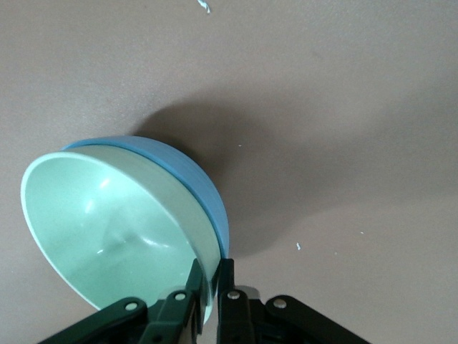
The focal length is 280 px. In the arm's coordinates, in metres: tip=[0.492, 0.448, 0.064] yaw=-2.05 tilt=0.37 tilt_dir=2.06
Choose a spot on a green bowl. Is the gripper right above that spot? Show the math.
Green bowl: at (119, 228)
Going straight down, the gripper lands at: (232, 218)
Gap right in the image ≈ -0.084 m
Gap up in the image ≈ -0.004 m
Image right, in the arm's axes = (cos(yaw), sin(yaw)) = (cos(-2.05), sin(-2.05)) = (-0.461, -0.887)
Image up, in the arm's axes = (-sin(yaw), cos(yaw)) = (0.887, -0.461)
Move = gap right × image right + gap up × image up = -0.084 × (-0.461, -0.887) + (-0.004) × (0.887, -0.461) = (0.035, 0.076) m
New position = tip + move = (0.492, 0.448) + (0.035, 0.076) = (0.527, 0.524) m
Distance to move = √(0.035² + 0.076²) = 0.084 m
Lined up (within 0.02 m)? 0.084 ≥ 0.02, so no
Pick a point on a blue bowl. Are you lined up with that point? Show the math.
Blue bowl: at (169, 158)
Going straight down, the gripper lands at: (232, 218)
Gap right in the image ≈ -0.026 m
Gap up in the image ≈ 0.067 m
Image right, in the arm's axes = (cos(yaw), sin(yaw)) = (cos(-2.05), sin(-2.05)) = (-0.461, -0.887)
Image up, in the arm's axes = (-sin(yaw), cos(yaw)) = (0.887, -0.461)
Move = gap right × image right + gap up × image up = -0.026 × (-0.461, -0.887) + 0.067 × (0.887, -0.461) = (0.071, -0.008) m
New position = tip + move = (0.492, 0.448) + (0.071, -0.008) = (0.563, 0.440) m
Distance to move = √(0.071² + (-0.008)²) = 0.071 m
Lined up (within 0.02 m)? 0.071 ≥ 0.02, so no
